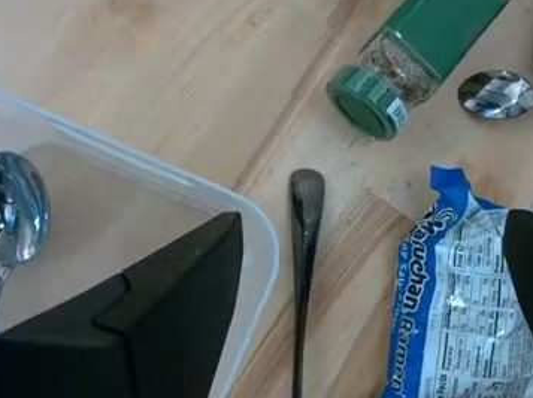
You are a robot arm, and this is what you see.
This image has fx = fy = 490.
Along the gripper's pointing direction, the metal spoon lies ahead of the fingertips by 3.3 inches.
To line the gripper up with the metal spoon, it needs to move 5.8 inches left.
